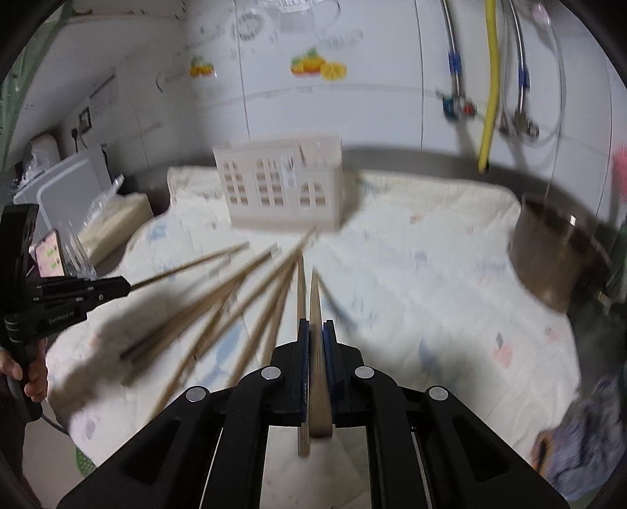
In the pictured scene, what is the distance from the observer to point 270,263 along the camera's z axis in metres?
0.31

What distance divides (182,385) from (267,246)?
0.23 metres

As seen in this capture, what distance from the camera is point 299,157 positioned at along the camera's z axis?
294mm

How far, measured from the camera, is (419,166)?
1.217 feet

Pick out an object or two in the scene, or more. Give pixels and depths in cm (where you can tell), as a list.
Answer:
- steel pot (556, 258)
- dark crumpled cloth (588, 438)
- holder (282, 188): 32.9 cm
- loose chopsticks (245, 307): 25.2 cm

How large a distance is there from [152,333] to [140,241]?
255 mm

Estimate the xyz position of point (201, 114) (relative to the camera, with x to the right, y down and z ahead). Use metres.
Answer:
(-0.241, -0.329, 0.404)

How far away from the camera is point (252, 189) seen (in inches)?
13.51

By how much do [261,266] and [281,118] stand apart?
293mm

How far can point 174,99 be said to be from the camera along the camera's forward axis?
38.2 cm

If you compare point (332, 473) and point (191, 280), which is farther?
point (191, 280)

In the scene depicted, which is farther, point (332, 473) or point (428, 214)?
point (428, 214)

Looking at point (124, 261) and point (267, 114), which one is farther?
point (267, 114)

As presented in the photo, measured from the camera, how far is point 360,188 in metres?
0.41

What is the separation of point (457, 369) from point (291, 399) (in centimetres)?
17.8

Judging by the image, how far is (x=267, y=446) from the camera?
138mm

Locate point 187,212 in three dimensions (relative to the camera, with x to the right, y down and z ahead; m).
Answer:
(-0.266, -0.116, 0.457)

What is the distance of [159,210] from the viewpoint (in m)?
0.55
